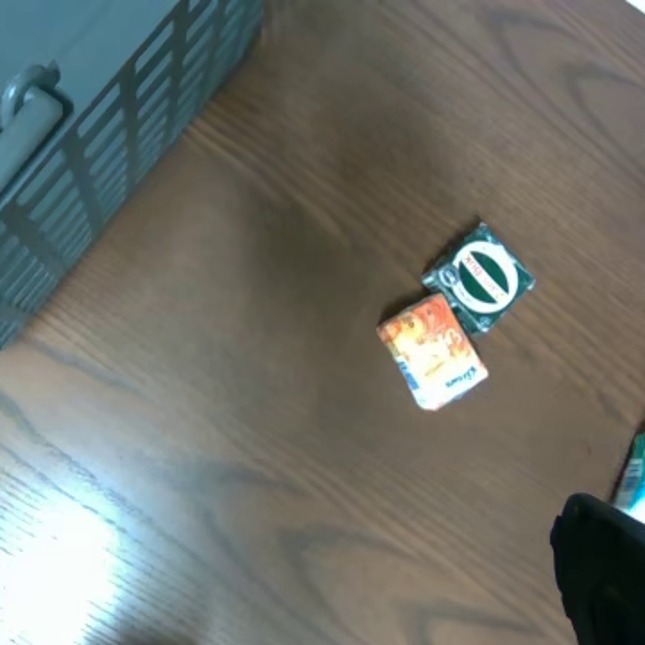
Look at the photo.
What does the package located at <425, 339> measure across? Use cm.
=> 5.3 centimeters
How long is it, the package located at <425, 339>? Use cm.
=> 7.6 centimeters
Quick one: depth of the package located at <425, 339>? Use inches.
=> 16.9 inches
